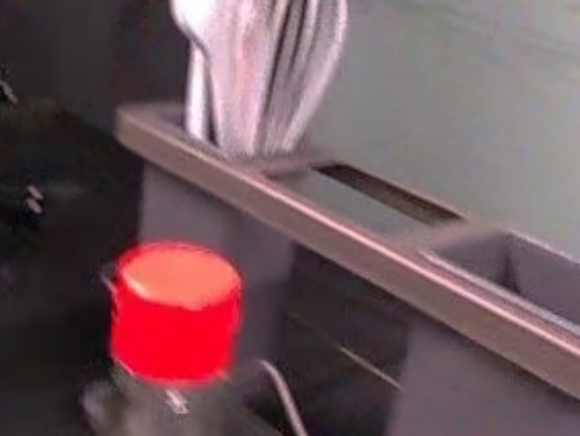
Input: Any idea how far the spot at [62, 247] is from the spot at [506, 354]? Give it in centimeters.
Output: 39.9 cm
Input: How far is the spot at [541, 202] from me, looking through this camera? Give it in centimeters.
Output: 82.9 cm
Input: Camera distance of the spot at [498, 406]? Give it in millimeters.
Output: 241 mm
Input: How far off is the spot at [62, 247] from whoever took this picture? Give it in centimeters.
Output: 55.9 cm
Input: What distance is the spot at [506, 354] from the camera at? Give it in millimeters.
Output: 225 mm
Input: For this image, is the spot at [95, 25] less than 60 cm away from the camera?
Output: No
